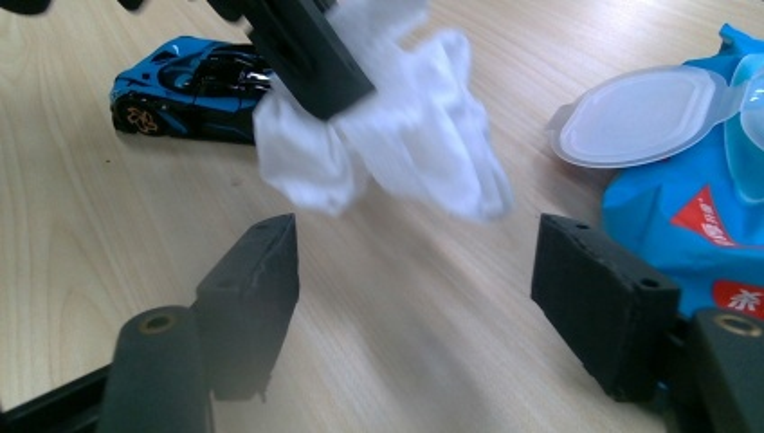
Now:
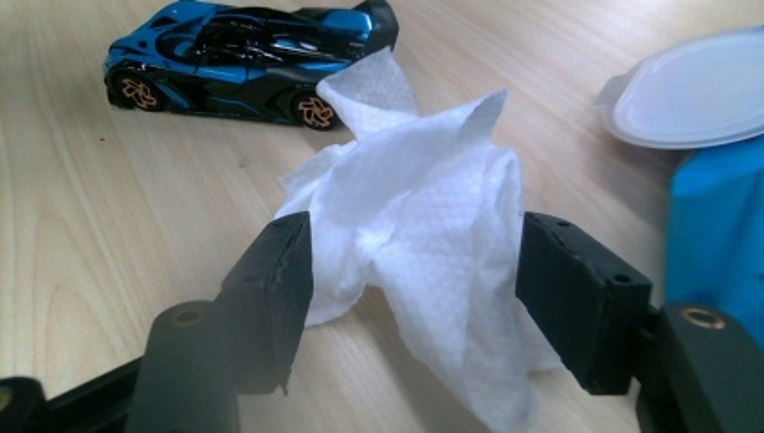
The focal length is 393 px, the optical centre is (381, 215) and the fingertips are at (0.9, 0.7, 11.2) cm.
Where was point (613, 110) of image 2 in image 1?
[559, 135]
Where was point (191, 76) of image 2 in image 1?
[190, 105]
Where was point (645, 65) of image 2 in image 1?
[589, 96]
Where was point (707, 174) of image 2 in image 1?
[630, 189]
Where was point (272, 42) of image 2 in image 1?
[263, 75]
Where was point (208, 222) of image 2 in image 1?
[204, 234]
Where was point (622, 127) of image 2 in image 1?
[565, 149]
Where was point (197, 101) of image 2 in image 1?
[195, 127]
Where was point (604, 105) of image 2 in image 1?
[553, 130]
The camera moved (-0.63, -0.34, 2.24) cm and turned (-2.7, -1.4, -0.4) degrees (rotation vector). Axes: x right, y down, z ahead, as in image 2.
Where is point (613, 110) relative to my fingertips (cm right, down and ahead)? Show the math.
Match in image 1: (559, 135)
Lens distortion: small
Corrected for the turn = (559, 135) rotated by (2.7, 1.4, 0.4) degrees = (573, 116)
Parallax in x = 573 - 613 = -40 px
Pixels from centre = 573 - 381 = 192 px
Depth = (focal length * move right - pixels from centre * move ahead) / parallax = (393 * (-0.63) - 192 * 2.24) / (-40) = (-247.59 - 430.08) / (-40) = -677.67 / (-40) = 16.9 cm
Right of the camera = (x - centre x) * depth / focal length = (613 - 381) * 16.9 / 393 = 10.0 cm
Down from the camera = (y - centre y) * depth / focal length = (110 - 215) * 16.9 / 393 = -4.5 cm
From the fingertips = (right, down, depth) - fingertips = (10.0, -4.5, 16.9) - (0.9, 0.7, 11.2) = (9.1, -5.2, 5.7) cm
Would closing now pinch that exact spot? no
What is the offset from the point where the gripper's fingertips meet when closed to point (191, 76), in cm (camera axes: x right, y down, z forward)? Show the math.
Match in image 1: (190, 105)
Lens distortion: small
Corrected for the turn = (190, 105) rotated by (2.7, 1.4, 0.4) degrees = (200, 85)
Parallax in x = 200 - 191 = 9 px, too small to triangulate
Estimated depth: about 17.8 cm
Right of the camera = (x - centre x) * depth / focal length = (191 - 381) * 17.8 / 393 = -8.6 cm
Down from the camera = (y - centre y) * depth / focal length = (76 - 215) * 17.8 / 393 = -6.3 cm
From the fingertips = (right, down, depth) - fingertips = (-8.6, -6.3, 17.8) - (0.9, 0.7, 11.2) = (-9.5, -7.0, 6.6) cm
Would closing now pinch that exact spot? no
